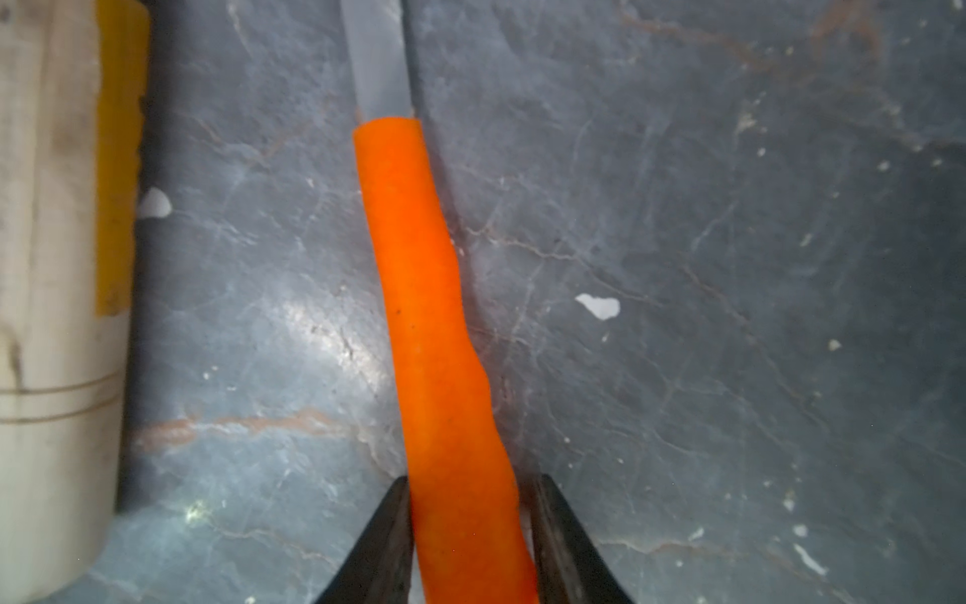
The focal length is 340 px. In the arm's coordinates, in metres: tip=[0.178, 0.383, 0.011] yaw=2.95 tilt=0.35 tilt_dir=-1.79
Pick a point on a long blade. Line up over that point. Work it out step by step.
Long blade: pixel (390, 95)
Where the gripper would land: (476, 494)
Gap right in the image ≈ -0.021 m
Gap up in the image ≈ 0.097 m
Image right, in the arm's axes = (cos(yaw), sin(yaw)) = (cos(2.95), sin(2.95)) = (-0.982, 0.190)
Image up, in the arm's axes = (-sin(yaw), cos(yaw)) = (-0.190, -0.982)
Move = gap right × image right + gap up × image up = -0.021 × (-0.982, 0.190) + 0.097 × (-0.190, -0.982) = (0.002, -0.099) m
Target = tip + move = (0.178, 0.383) + (0.002, -0.099) = (0.180, 0.284) m
Length of the move = √(0.002² + (-0.099)²) = 0.099 m
Lined up already (within 0.02 m)? 0.099 ≥ 0.02, so no
